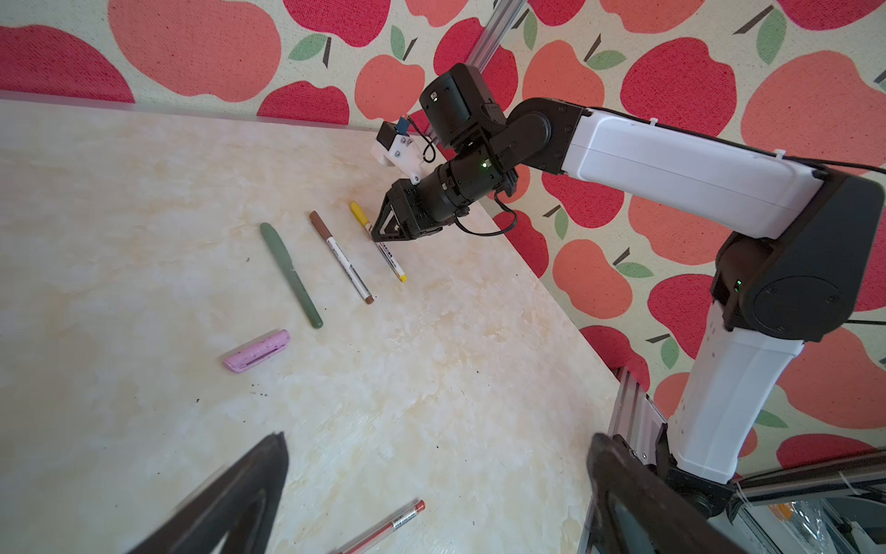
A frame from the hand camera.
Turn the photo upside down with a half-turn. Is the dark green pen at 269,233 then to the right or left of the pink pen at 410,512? right
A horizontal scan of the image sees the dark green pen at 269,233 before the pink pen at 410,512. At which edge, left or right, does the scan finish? right
